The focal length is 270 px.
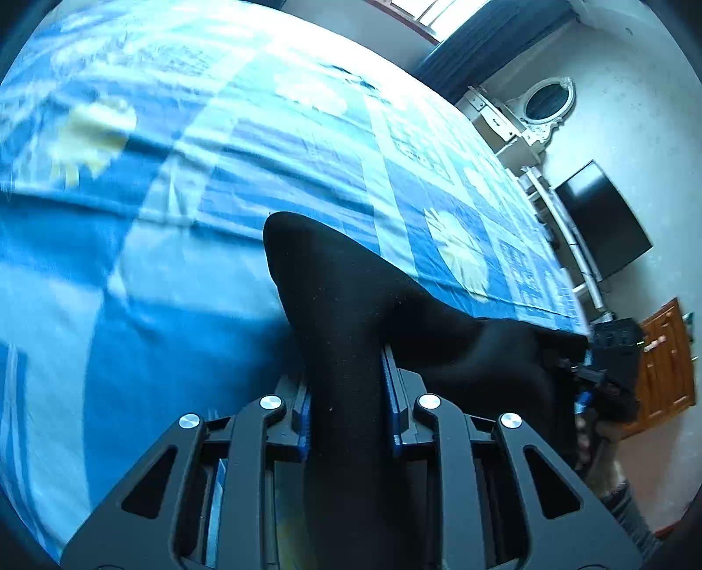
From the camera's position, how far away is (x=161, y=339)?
0.102 meters

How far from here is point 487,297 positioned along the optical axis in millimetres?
292

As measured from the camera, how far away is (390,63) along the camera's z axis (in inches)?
36.83

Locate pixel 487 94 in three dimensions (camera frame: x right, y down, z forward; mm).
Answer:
(1461, -2019, 2092)

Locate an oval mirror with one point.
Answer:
(546,103)

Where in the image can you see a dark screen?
[606,219]

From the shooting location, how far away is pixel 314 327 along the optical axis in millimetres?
100

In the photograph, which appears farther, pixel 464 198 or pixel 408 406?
pixel 464 198

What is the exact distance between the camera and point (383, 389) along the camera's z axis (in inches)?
3.81

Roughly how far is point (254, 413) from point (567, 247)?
2.110m

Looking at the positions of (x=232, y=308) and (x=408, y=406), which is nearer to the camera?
(x=408, y=406)

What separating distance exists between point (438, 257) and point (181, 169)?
0.243m

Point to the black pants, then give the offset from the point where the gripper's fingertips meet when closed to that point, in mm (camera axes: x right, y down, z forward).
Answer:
[351,307], offset (1, -25, -20)

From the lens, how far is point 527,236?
0.592 meters

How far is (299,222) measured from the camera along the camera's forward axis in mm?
119

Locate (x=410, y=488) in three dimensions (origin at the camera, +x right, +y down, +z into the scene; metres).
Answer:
(0.023, 0.080, 0.081)

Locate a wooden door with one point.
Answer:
(667,364)

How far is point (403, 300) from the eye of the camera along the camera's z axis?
0.446ft

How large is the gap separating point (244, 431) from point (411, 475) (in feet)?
0.220

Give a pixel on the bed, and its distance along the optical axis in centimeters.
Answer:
[154, 219], 12.3 centimeters

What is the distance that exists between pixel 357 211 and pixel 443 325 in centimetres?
12.2

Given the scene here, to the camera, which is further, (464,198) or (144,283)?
(464,198)
